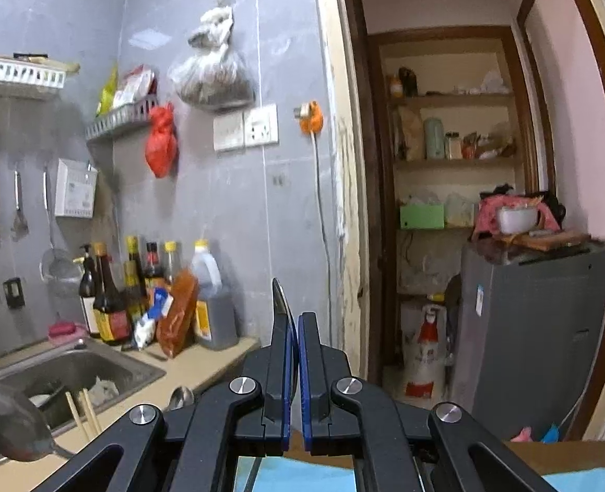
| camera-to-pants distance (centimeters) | not in the image |
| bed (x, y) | no bed in view |
| direct distance the grey fridge at (533, 329)–the point at (418, 373) (centimeters) | 81.1 |
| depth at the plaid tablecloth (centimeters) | not in frame |
